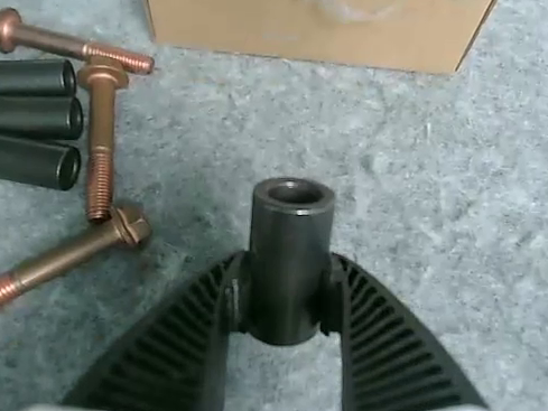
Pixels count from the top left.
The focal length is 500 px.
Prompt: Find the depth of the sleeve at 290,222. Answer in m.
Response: Roughly 0.114 m.

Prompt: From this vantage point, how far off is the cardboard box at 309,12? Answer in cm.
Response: Roughly 22.7 cm.

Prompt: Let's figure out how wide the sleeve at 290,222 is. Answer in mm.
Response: Roughly 19 mm.

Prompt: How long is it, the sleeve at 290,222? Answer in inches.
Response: Roughly 1.6 in.

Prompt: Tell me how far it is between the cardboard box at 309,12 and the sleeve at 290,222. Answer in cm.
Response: Roughly 14.0 cm.

